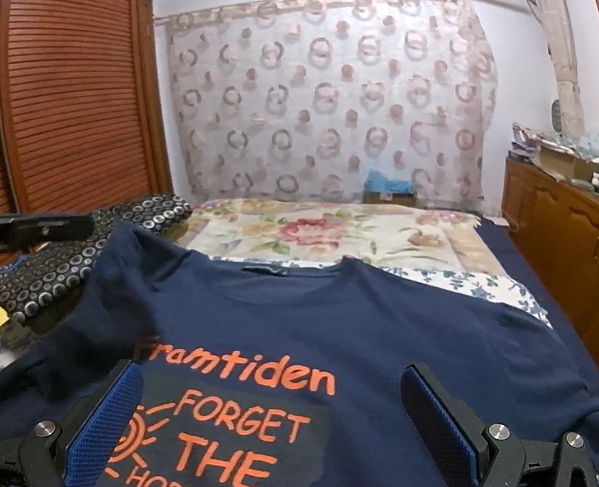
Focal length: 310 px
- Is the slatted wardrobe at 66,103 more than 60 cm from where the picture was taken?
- Yes
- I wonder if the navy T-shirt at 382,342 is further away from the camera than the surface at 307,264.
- No
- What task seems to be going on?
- The gripper seems to be handling a shirt laid out on the bed, possibly to fold or straighten it.
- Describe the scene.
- A navy shirt with orange lettering is spread out in front of two gripper fingers in a bedroom. Behind it is a bed with floral bedding, and a pale curtain with a circle pattern hangs at the back. A slatted wooden door stands on the left and a wooden cabinet with items on top is on the right.
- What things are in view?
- A navy shirt with orange print, two gripper fingers, floral bedding, a patterned curtain, a dark circle-patterned fabric item, a slatted wooden door, a wooden cabinet with clutter on top, and a blue item near the curtain.
